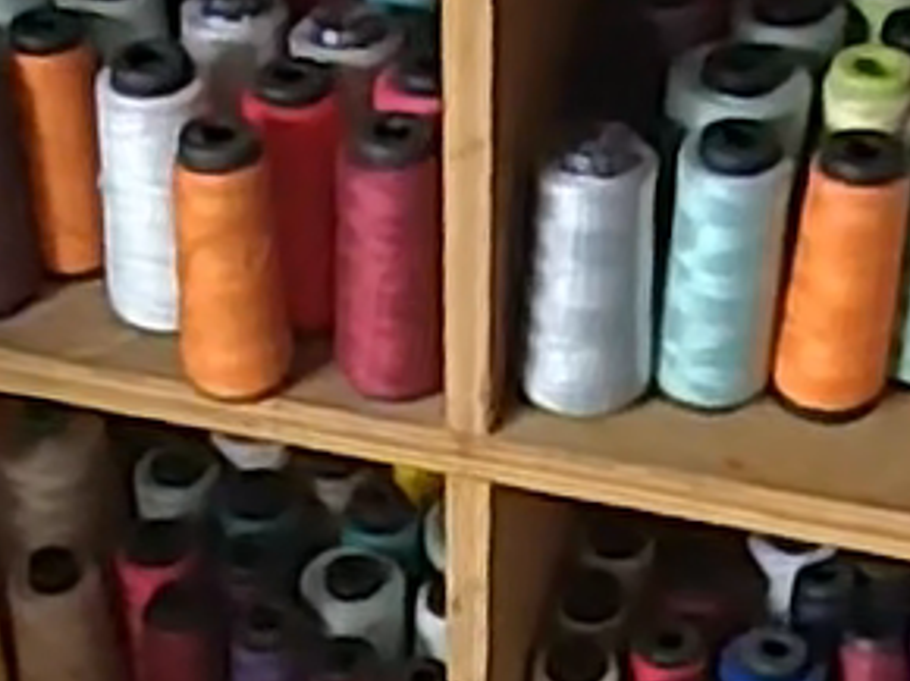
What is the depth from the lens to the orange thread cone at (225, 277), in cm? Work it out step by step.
Edge pixels: (227, 118), (238, 403)
Actual size parallel to the image plane ≈ 11.0 cm
Apparent size = √((238 - 227)² + (403 - 118)²) = 285 px
Focal length ≈ 2020 px
Distance = focal length × actual size / apparent size = 2020 × 11.0 / 285 = 78.0 cm
